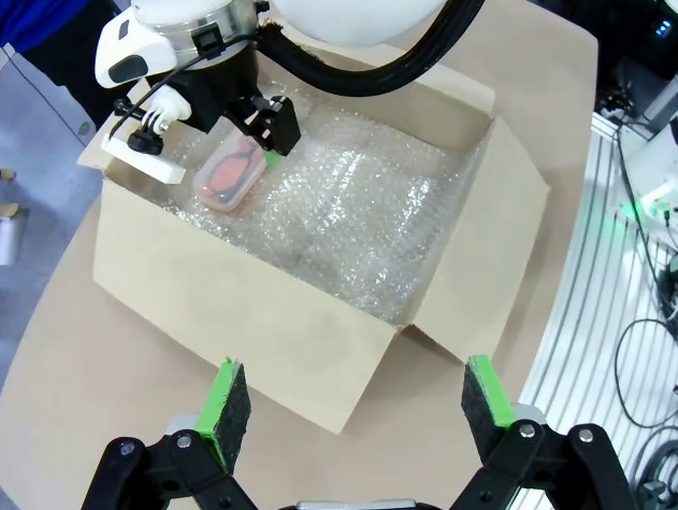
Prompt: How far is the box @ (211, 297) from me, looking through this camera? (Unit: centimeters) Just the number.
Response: 35.5

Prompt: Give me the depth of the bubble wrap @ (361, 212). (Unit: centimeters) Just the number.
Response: 44.4

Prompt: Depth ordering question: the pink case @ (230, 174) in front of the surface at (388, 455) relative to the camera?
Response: no

